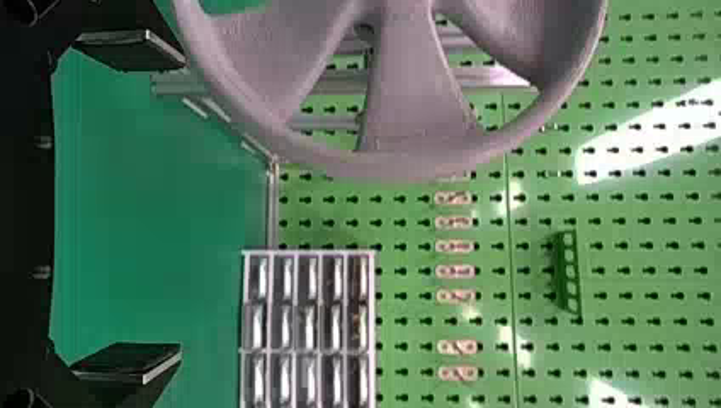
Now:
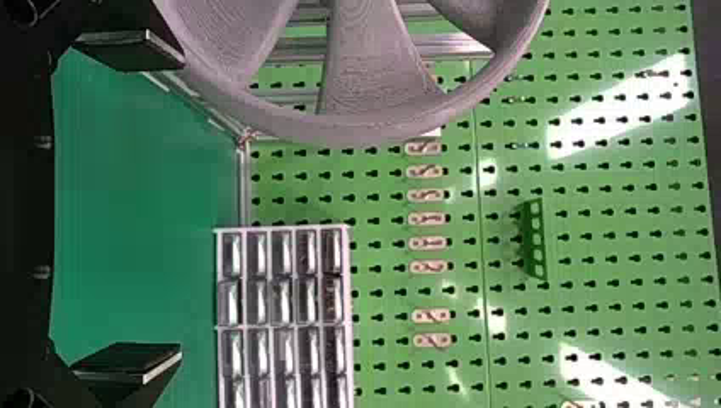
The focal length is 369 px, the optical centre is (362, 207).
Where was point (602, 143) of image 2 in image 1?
[641, 173]
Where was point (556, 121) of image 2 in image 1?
[591, 149]
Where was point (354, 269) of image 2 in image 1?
[379, 295]
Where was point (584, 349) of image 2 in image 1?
[622, 392]
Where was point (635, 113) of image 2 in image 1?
[676, 142]
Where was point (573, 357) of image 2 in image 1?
[610, 400]
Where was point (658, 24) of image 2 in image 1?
[700, 52]
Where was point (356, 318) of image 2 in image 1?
[379, 346]
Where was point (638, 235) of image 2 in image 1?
[681, 271]
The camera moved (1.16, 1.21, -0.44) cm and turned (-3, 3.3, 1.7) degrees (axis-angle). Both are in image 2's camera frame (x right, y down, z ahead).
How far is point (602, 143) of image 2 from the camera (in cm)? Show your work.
Same point in image 1: (641, 173)
Lens distortion: small
With the camera's turn undone = (641, 173) rotated by (3, -3.3, -1.7) degrees = (609, 147)
Disparity in x = 609 - 602 = 7 px, too small to triangulate
Depth ≈ 79.2 cm
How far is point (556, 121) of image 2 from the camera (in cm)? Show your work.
Same point in image 1: (591, 149)
Lens distortion: small
With the camera's turn undone = (591, 149) rotated by (3, -3.3, -1.7) degrees = (563, 125)
Disparity in x = 563 - 556 = 7 px, too small to triangulate
Depth ≈ 79.5 cm
